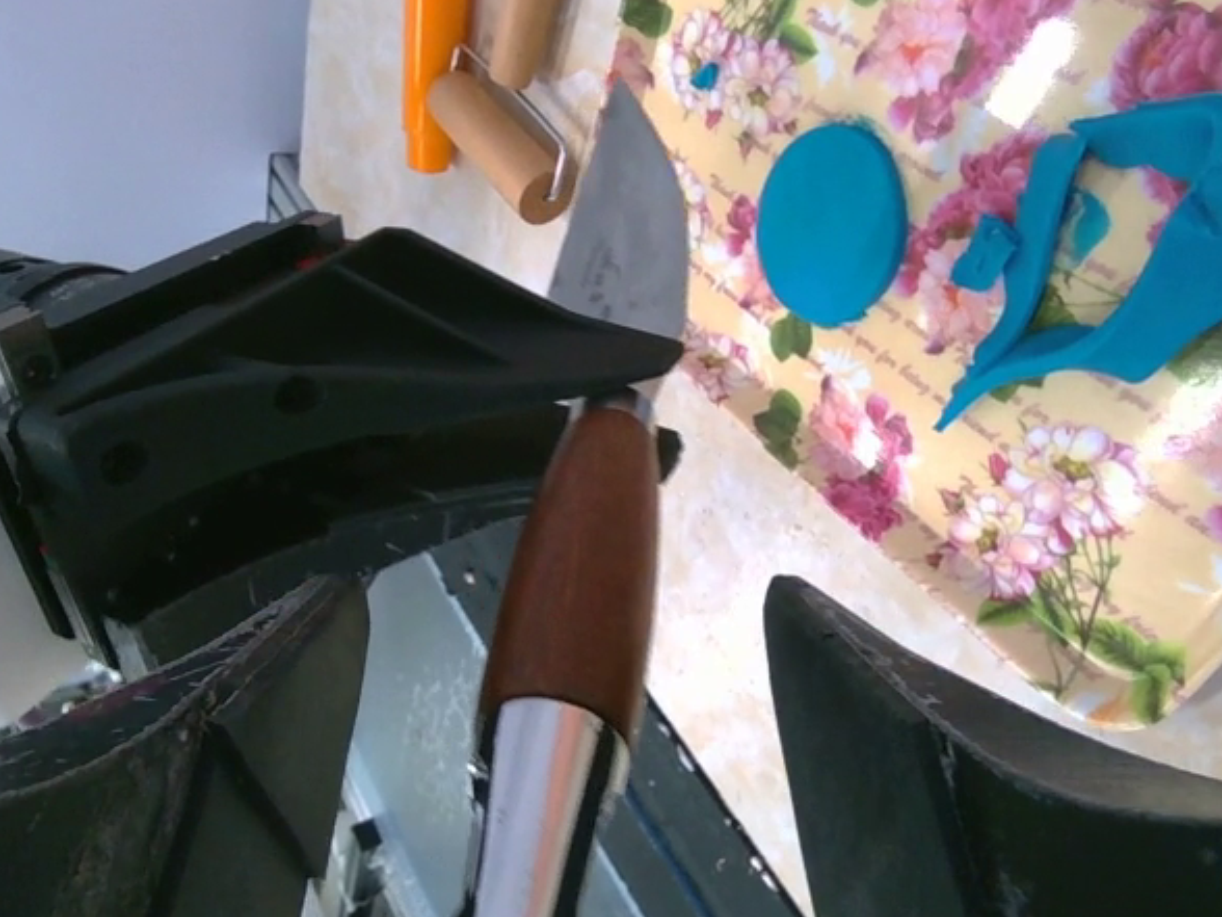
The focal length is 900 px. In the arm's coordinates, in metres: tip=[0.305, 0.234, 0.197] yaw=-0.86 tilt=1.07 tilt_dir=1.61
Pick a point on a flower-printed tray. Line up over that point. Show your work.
Flower-printed tray: at (1112, 516)
Where the gripper would land: (1092, 438)
Offset right in the image ≈ 0.009 m
Offset up in the image ≈ -0.021 m
Image right, in the arm's axes = (cos(yaw), sin(yaw)) = (cos(-0.86), sin(-0.86)) = (0.652, -0.758)
Image up, in the arm's axes = (-sin(yaw), cos(yaw)) = (0.758, 0.652)
Move = offset right · image right + offset up · image up = 0.009 · (0.652, -0.758) + (-0.021) · (0.758, 0.652) = (-0.010, -0.021) m
Goal = tip + move = (0.305, 0.234) + (-0.010, -0.021) = (0.295, 0.213) m
Length of the move = √((-0.010)² + (-0.021)²) = 0.023 m
Lined up before moving (within 0.02 m)? 0.023 ≥ 0.02, so no
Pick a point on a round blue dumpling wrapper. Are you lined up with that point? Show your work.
Round blue dumpling wrapper: at (832, 221)
Where the gripper would land: (1092, 438)
Offset right in the image ≈ -0.093 m
Offset up in the image ≈ 0.056 m
Image right, in the arm's axes = (cos(yaw), sin(yaw)) = (cos(-0.86), sin(-0.86)) = (0.652, -0.758)
Image up, in the arm's axes = (-sin(yaw), cos(yaw)) = (0.758, 0.652)
Move = offset right · image right + offset up · image up = -0.093 · (0.652, -0.758) + 0.056 · (0.758, 0.652) = (-0.018, 0.107) m
Goal = tip + move = (0.305, 0.234) + (-0.018, 0.107) = (0.287, 0.341) m
Length of the move = √((-0.018)² + 0.107²) = 0.109 m
Lined up (within 0.02 m)? 0.109 ≥ 0.02, so no
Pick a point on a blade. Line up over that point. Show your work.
Blade: at (618, 283)
Where the gripper would land: (1092, 438)
Offset right in the image ≈ -0.060 m
Offset up in the image ≈ 0.042 m
Image right, in the arm's axes = (cos(yaw), sin(yaw)) = (cos(-0.86), sin(-0.86)) = (0.652, -0.758)
Image up, in the arm's axes = (-sin(yaw), cos(yaw)) = (0.758, 0.652)
Move = offset right · image right + offset up · image up = -0.060 · (0.652, -0.758) + 0.042 · (0.758, 0.652) = (-0.007, 0.073) m
Goal = tip + move = (0.305, 0.234) + (-0.007, 0.073) = (0.298, 0.307) m
Length of the move = √((-0.007)² + 0.073²) = 0.073 m
Lined up before moving (within 0.02 m)? 0.073 ≥ 0.02, so no
